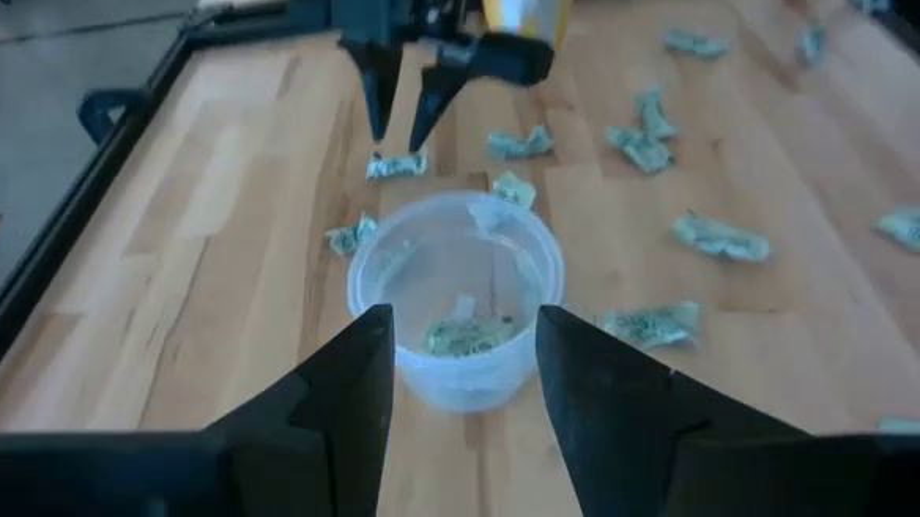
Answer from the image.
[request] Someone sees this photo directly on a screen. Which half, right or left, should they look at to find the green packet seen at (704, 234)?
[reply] Right
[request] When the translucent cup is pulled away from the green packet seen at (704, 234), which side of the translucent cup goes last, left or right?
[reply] Right
